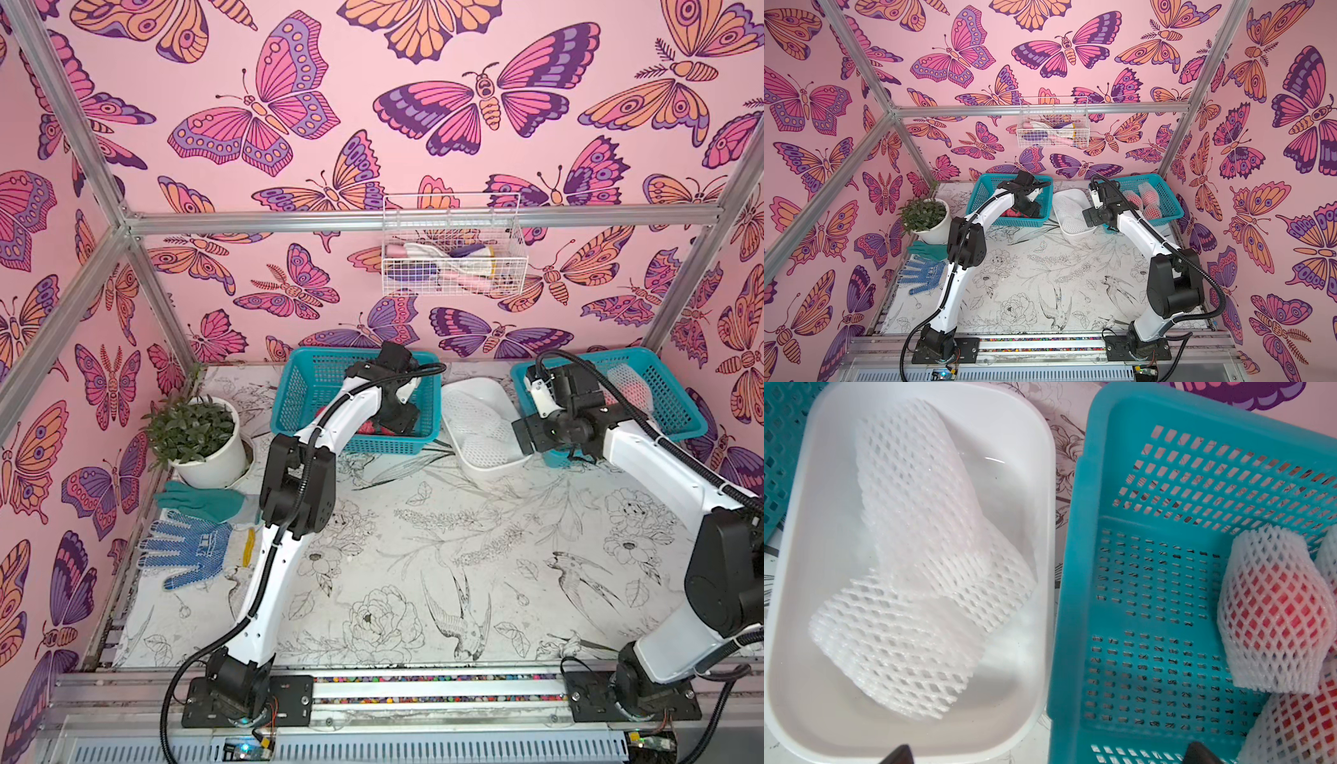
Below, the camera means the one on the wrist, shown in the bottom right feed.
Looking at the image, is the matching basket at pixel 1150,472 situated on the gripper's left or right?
right
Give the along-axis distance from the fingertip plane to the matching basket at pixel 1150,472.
about 0.183 meters
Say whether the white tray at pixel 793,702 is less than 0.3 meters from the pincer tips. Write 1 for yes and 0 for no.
1
